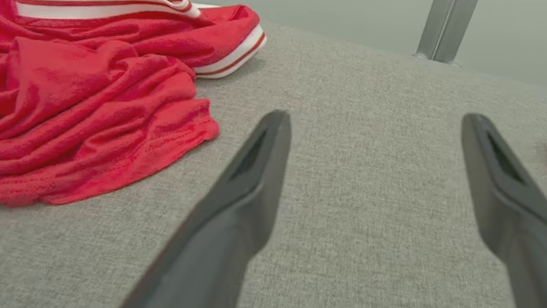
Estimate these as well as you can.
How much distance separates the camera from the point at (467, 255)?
228 millimeters
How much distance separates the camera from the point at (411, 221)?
242 millimeters
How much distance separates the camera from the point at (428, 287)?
214 millimeters
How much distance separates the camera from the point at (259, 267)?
218 millimeters
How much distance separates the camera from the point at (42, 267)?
214 millimeters
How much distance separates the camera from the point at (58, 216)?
234 millimeters
